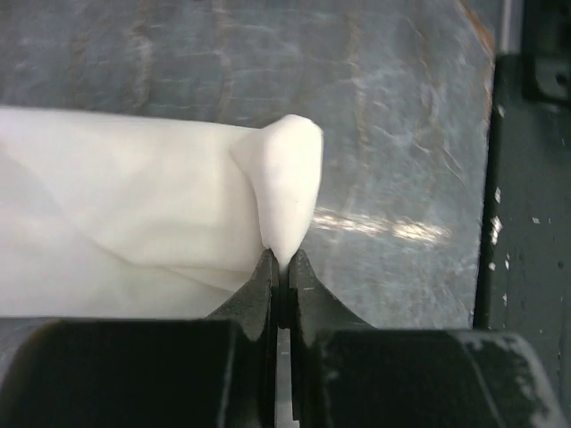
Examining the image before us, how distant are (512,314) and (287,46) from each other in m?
0.17

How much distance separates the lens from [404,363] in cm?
3.2

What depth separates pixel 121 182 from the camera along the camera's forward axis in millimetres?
152

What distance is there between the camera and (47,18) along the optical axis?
0.17m

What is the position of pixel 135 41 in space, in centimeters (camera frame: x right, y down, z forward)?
(-7.3, -8.4, 17.1)

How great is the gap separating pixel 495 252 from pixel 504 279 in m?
0.01

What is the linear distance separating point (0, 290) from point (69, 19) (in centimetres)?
12.9

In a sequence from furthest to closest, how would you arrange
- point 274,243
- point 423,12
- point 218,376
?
point 423,12, point 274,243, point 218,376

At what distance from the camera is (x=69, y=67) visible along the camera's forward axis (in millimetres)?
166

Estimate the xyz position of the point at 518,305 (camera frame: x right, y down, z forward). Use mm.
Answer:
(114, 44, 167)

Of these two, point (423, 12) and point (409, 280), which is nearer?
point (409, 280)

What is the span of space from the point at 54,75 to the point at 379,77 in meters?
0.16

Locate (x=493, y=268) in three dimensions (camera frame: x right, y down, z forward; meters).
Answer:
(0.102, 0.027, 0.169)

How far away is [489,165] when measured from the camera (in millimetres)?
177

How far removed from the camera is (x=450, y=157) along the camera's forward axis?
0.579 ft

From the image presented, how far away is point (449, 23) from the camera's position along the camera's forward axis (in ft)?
0.62

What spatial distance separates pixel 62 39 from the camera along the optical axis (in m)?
0.17

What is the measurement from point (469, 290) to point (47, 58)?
0.756 ft

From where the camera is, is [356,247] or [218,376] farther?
[356,247]

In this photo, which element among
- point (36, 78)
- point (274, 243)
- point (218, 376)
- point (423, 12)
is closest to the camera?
point (218, 376)

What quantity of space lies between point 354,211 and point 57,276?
13.3cm

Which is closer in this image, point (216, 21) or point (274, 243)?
point (274, 243)

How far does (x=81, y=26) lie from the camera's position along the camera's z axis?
0.17m
